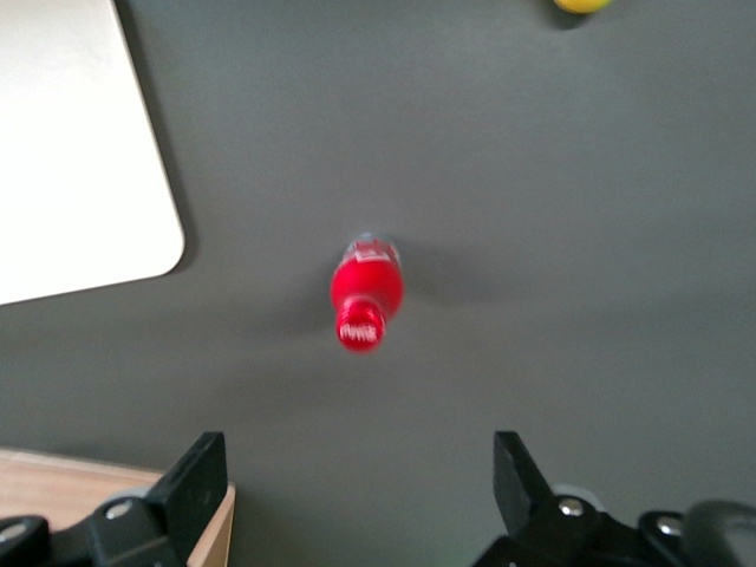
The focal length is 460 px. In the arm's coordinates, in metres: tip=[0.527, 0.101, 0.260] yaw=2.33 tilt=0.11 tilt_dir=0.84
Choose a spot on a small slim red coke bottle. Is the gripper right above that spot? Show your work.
Small slim red coke bottle: at (366, 284)
Spot straight below the gripper: (365, 325)
Gap right in the picture: about 0.000 m
Gap up in the picture: about 0.016 m
Picture right, in the arm's axes = (cos(yaw), sin(yaw)) = (cos(2.33), sin(2.33)) = (-0.688, 0.725)
Picture up, in the arm's axes = (-sin(yaw), cos(yaw)) = (-0.725, -0.688)
Move = gap right * picture right + gap up * picture up = 0.000 * (-0.688, 0.725) + 0.016 * (-0.725, -0.688) = (-0.012, -0.011) m
Target = tip + move = (0.527, 0.101) + (-0.012, -0.011) = (0.515, 0.090) m
Distance to move = sqrt((-0.012)^2 + (-0.011)^2) = 0.016 m
Lined up (within 0.02 m)? 0.016 < 0.02, so yes
